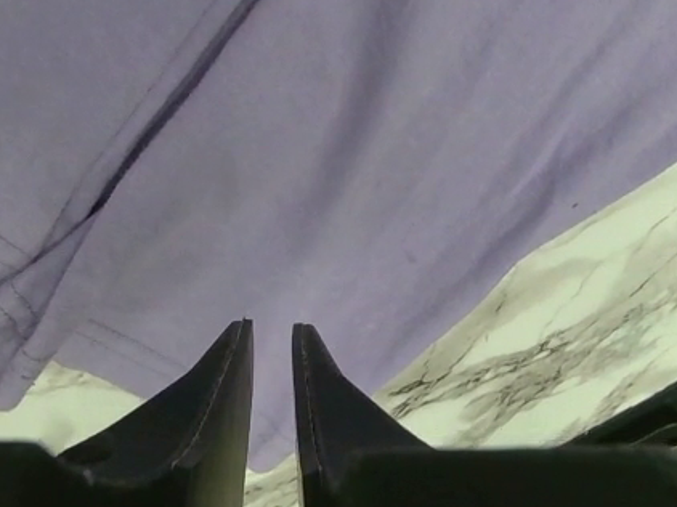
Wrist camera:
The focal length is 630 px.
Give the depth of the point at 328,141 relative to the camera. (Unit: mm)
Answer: Approx. 159 mm
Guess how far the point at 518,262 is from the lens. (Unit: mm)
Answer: Approx. 213 mm
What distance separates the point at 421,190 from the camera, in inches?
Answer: Approx. 7.1 in
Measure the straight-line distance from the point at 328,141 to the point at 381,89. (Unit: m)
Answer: Approx. 0.019 m
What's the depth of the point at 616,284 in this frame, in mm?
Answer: Approx. 231 mm
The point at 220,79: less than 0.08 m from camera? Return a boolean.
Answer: False
